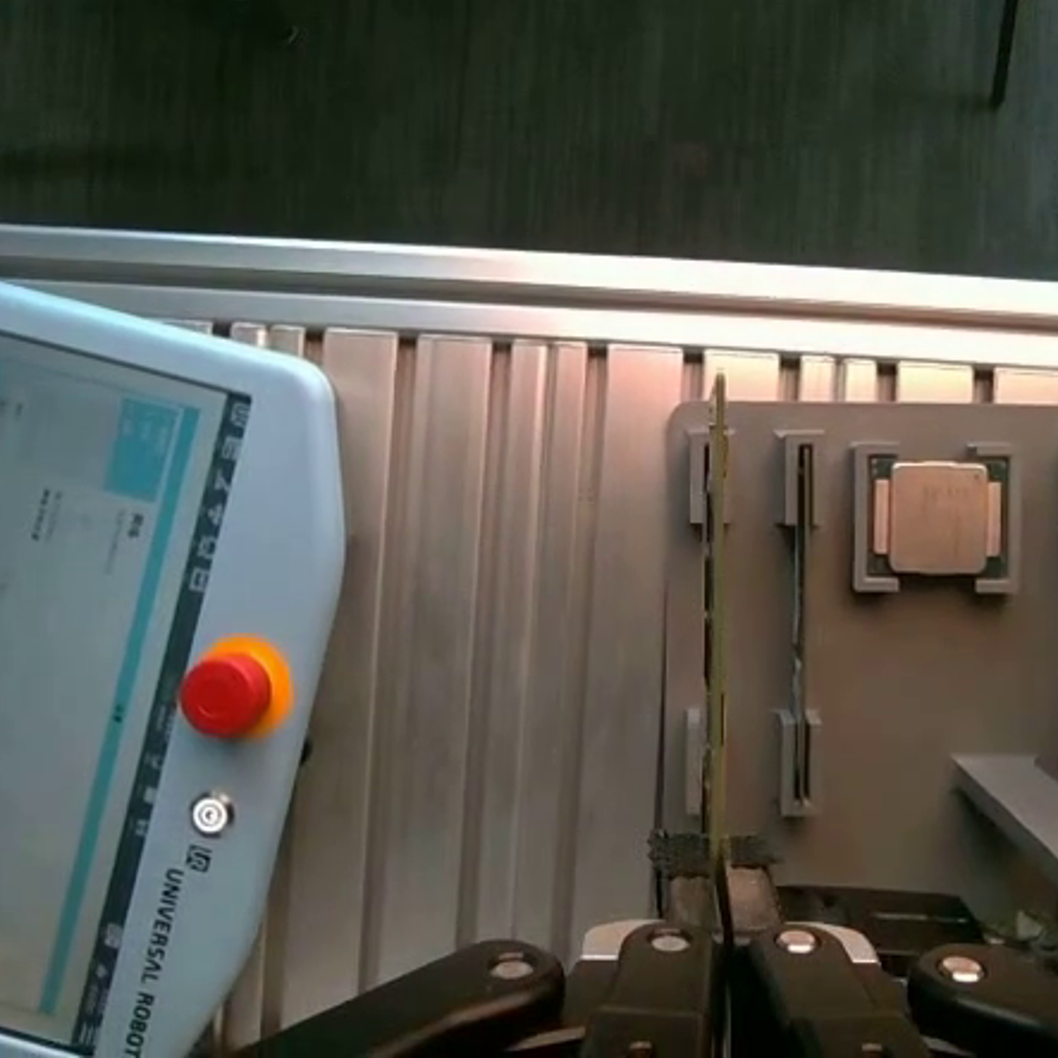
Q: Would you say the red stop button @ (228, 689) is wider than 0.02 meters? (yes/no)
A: yes
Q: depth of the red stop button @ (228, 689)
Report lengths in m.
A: 0.331 meters
